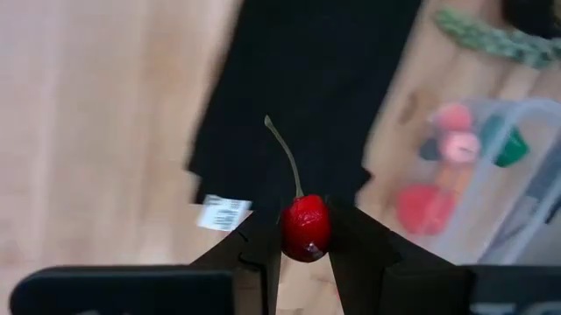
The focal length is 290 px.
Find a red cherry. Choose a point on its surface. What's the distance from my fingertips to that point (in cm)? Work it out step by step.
Where the fingertips would meet: at (308, 209), depth ≈ 11.0 cm
Red cherry: at (307, 227), depth ≈ 8.7 cm
Ahead = object depth − fingertip depth = 8.7 − 11.0 = -2.3 cm
Right of the fingertips ≈ -0.2 cm
Down from the fingertips ≈ 0.1 cm
Distance = √(ahead² + right² + down²) = √((-2.3)² + (-0.2)² + 0.1²) = 2.3 cm
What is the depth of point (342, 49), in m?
0.224
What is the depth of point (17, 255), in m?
0.210
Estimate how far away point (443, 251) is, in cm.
38.9
